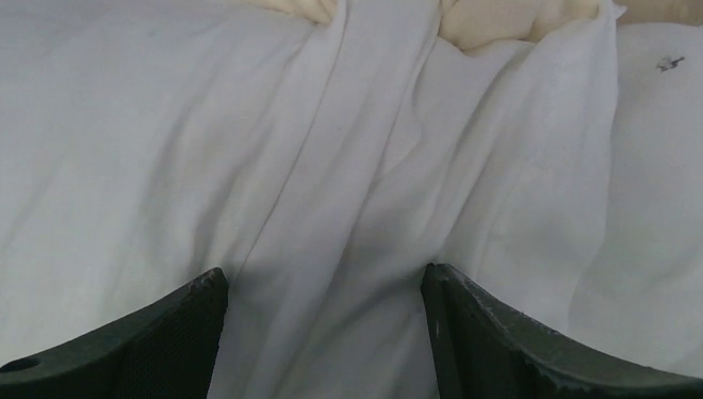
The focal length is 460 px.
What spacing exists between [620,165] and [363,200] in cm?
8.7

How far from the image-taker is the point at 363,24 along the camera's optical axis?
16.1 cm

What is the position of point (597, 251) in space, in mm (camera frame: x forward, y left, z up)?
(143, -77, -16)

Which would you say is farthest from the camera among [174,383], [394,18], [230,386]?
[394,18]

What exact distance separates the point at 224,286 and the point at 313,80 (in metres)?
0.07

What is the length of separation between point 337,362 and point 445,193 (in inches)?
2.40

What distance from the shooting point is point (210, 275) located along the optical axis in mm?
131

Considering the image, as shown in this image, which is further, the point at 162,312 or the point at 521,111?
the point at 521,111

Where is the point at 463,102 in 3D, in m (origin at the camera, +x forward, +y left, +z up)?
(0.152, -0.037, 0.032)

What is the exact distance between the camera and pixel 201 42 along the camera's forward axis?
16.3 centimetres

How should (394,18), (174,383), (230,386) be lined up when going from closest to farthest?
(174,383) → (230,386) → (394,18)

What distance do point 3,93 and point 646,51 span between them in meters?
0.23

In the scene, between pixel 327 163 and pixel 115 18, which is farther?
pixel 115 18

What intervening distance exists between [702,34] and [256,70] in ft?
0.54

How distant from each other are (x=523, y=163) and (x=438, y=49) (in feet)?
0.17

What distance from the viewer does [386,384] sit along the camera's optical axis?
0.13m

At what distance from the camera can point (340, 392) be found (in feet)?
0.44

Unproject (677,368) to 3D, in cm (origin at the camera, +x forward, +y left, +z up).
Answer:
(13.8, -10.0, -5.2)

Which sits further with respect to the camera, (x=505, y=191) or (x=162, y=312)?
(x=505, y=191)

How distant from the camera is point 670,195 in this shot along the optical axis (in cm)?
14.7

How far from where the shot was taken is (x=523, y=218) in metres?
0.14

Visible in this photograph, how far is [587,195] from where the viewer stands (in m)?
0.14

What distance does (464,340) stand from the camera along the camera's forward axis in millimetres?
105
